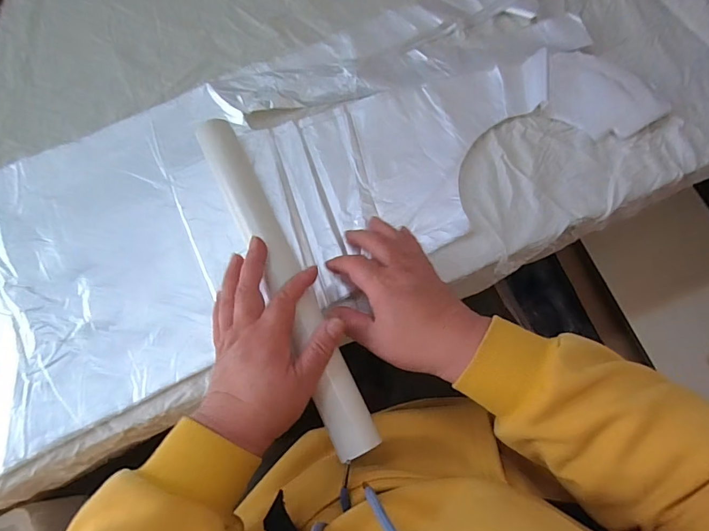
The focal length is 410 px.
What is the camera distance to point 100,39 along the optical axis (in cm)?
52.4

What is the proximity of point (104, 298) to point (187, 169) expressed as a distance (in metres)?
0.15

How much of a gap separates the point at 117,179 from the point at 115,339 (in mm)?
170

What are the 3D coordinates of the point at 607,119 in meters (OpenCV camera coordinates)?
(0.276, -0.159, 0.437)

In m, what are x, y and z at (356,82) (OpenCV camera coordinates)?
(0.003, -0.210, 0.476)

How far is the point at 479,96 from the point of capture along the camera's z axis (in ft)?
1.51

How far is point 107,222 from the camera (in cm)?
43.3

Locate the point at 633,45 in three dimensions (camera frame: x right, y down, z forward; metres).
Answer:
(0.329, -0.259, 0.472)

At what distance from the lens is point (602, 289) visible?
0.61 meters

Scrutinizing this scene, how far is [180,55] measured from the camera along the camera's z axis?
512mm

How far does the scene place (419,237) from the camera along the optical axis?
409mm

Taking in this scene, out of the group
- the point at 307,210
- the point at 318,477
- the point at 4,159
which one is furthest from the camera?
the point at 4,159

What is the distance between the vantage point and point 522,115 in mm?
452

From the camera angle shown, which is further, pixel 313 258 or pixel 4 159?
pixel 4 159

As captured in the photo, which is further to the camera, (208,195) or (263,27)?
(263,27)

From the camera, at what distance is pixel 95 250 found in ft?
1.39

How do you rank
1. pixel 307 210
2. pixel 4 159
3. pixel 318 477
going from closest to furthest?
pixel 318 477
pixel 307 210
pixel 4 159

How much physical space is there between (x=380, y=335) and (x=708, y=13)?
547 millimetres

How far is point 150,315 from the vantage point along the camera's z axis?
1.317ft

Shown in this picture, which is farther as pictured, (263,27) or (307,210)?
(263,27)

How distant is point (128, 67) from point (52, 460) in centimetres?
42.9

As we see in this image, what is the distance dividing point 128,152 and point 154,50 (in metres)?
0.15

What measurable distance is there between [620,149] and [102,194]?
54.9cm
